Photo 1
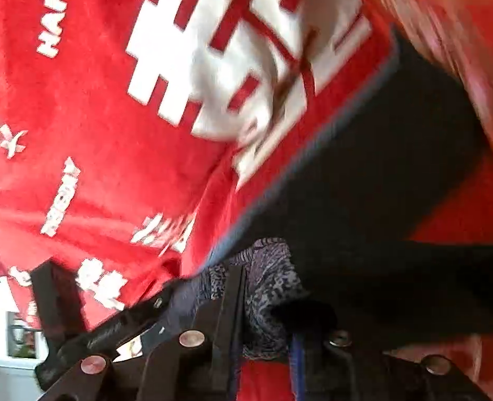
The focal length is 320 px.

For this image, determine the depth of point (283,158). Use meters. 0.372 meters
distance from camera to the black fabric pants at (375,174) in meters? 0.234 meters
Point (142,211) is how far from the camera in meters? 0.564 meters
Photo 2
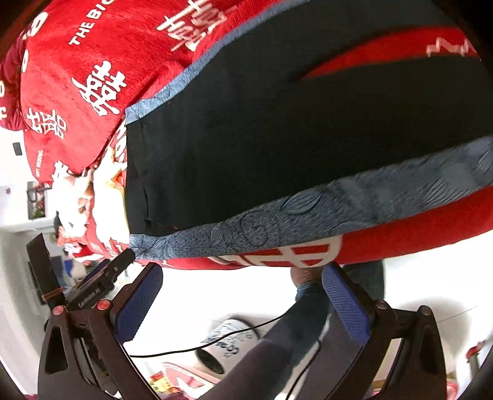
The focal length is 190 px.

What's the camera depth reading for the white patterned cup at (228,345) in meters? 0.754 meters
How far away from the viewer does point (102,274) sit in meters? 0.136 meters
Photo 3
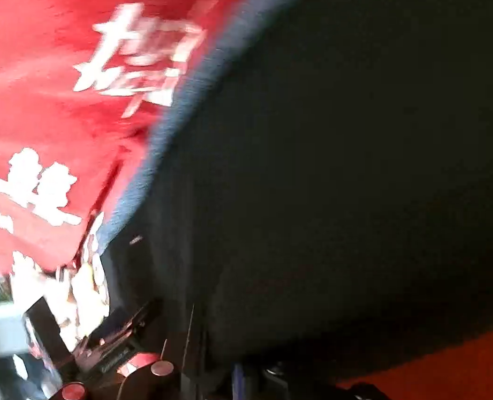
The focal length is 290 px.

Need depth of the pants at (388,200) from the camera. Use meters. 0.091 meters
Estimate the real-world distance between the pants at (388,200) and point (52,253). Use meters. 0.997 meters
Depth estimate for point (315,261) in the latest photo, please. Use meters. 0.111 meters
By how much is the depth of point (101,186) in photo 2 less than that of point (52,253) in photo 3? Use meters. 0.171 meters
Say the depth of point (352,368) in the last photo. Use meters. 0.094 meters
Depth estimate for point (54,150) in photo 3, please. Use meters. 0.370 meters
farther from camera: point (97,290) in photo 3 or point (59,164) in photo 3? point (97,290) in photo 3
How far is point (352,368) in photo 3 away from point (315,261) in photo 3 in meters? 0.046 meters
